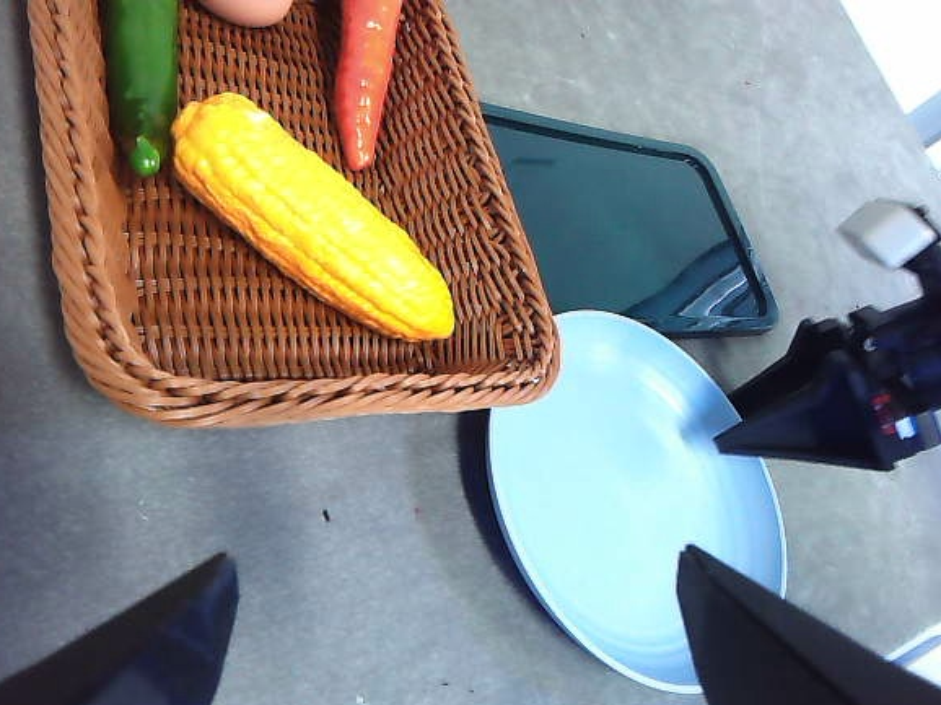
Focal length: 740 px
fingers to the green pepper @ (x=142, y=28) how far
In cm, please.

30.0 cm

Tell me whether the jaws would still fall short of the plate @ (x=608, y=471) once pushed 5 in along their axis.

yes

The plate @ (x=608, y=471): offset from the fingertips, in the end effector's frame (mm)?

right by 80 mm, down by 112 mm and forward by 259 mm

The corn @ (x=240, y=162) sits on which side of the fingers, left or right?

left

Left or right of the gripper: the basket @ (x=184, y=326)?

left

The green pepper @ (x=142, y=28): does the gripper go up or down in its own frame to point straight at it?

up

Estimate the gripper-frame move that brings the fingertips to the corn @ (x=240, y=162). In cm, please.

left by 8.7 cm, up by 5.4 cm and forward by 19.9 cm

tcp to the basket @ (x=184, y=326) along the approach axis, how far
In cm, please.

18.6 cm

